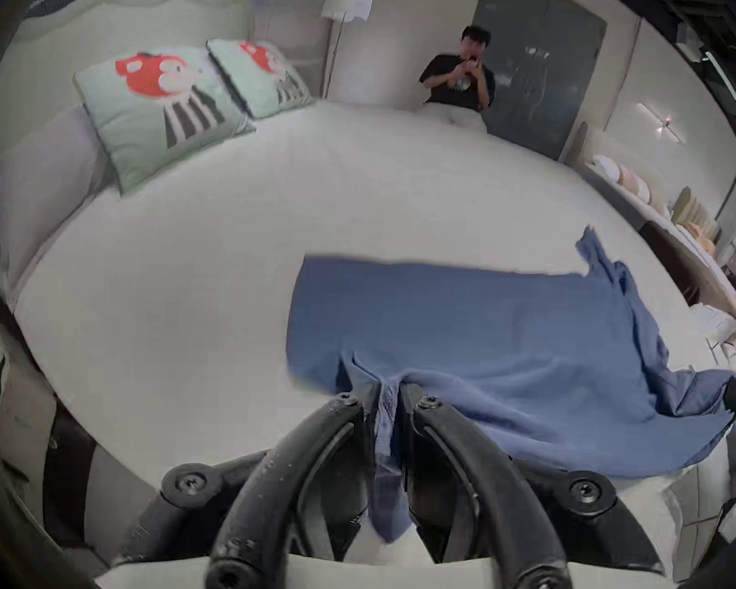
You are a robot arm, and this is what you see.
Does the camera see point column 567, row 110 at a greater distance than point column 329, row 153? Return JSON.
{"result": true}

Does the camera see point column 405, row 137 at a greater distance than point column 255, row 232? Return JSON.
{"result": true}

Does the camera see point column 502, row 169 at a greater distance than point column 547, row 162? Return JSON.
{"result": false}

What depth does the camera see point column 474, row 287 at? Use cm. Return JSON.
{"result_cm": 26.5}

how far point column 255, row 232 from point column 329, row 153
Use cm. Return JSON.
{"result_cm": 31.7}

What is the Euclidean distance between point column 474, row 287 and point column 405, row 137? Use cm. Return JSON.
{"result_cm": 64.2}

